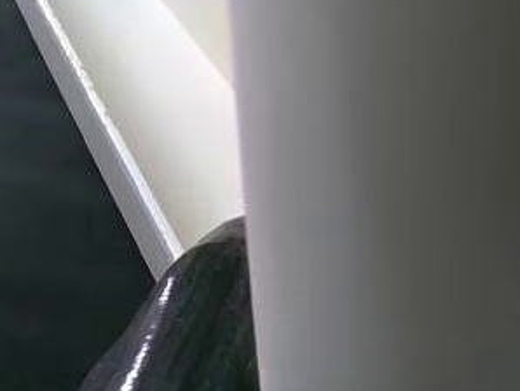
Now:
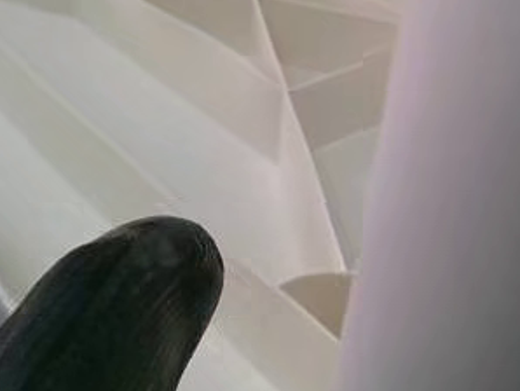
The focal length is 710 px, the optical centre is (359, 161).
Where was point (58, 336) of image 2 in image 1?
on the gripper
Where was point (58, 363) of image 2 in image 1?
on the gripper
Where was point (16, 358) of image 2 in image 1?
on the gripper
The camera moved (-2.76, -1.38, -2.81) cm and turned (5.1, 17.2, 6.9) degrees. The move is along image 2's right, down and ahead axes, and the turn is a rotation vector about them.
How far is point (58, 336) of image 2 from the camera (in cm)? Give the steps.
In image 1: it moves with the camera, so can't triangulate
Depth ≈ 6.5 cm
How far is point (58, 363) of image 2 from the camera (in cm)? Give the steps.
In image 1: it moves with the camera, so can't triangulate
Depth ≈ 6.3 cm
